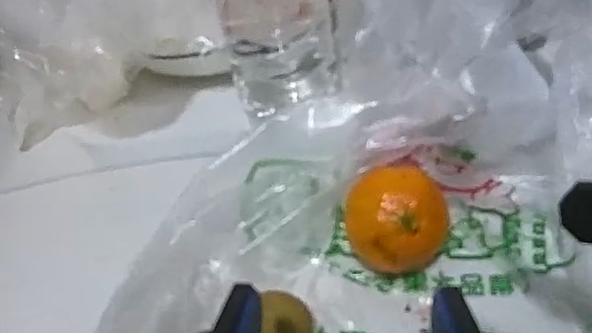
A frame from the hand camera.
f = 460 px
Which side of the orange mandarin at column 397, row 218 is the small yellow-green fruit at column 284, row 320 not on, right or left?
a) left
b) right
b

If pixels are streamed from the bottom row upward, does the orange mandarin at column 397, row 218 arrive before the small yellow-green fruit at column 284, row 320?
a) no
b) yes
a

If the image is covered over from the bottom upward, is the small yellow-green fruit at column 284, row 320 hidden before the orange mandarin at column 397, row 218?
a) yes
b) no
a

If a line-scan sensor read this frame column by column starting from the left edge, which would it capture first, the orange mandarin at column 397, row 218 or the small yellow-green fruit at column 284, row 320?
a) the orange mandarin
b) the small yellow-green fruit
b

